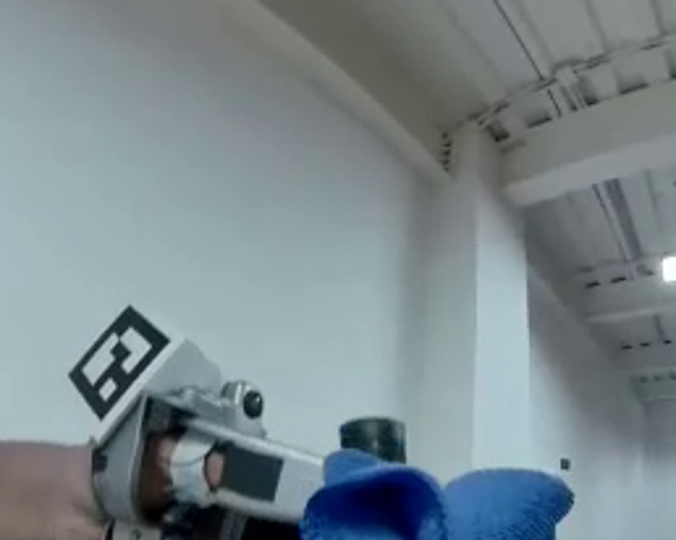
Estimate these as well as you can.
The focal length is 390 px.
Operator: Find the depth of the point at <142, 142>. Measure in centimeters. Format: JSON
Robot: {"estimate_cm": 108.9}
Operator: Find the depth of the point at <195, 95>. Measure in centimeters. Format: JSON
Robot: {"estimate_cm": 123.8}
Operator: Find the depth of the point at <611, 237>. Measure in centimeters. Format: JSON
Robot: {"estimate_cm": 252.2}
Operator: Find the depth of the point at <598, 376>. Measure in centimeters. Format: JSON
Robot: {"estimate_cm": 331.8}
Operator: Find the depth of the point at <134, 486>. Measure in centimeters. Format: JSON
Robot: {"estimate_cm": 14.9}
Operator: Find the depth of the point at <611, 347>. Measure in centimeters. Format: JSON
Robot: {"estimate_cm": 393.4}
